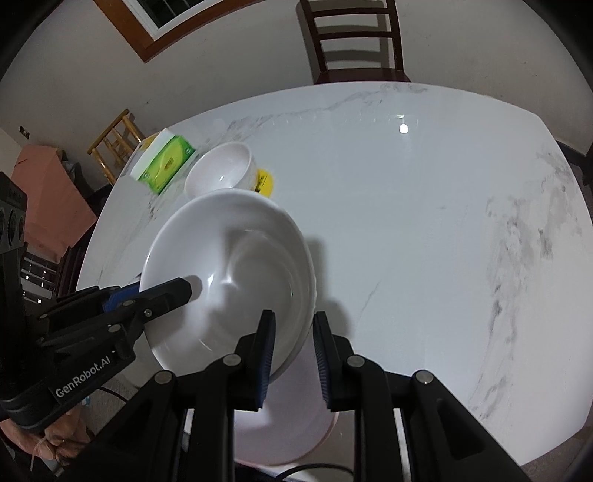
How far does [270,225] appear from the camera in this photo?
139mm

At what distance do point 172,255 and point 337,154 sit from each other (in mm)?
278

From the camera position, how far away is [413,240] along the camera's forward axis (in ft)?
0.784

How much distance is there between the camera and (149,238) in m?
0.388

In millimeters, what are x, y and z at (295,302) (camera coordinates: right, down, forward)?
(2, 30, 146)

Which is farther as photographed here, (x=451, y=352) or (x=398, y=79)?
(x=398, y=79)

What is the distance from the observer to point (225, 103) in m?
0.995

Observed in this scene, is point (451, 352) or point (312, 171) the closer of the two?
point (451, 352)

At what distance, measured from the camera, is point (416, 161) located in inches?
10.79

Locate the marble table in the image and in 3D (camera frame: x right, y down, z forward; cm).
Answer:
(426,223), at (16.3, -4.0, 24.1)

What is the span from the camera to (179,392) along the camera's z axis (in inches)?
2.44

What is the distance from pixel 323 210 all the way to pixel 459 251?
0.593ft

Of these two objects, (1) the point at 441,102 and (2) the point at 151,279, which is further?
(1) the point at 441,102

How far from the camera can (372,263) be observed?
0.245 metres

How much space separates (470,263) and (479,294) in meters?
0.039

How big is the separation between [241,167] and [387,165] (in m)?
0.222

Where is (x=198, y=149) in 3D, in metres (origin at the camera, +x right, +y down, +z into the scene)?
(-0.215, -0.245, 0.449)

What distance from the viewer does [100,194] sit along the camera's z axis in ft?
6.069
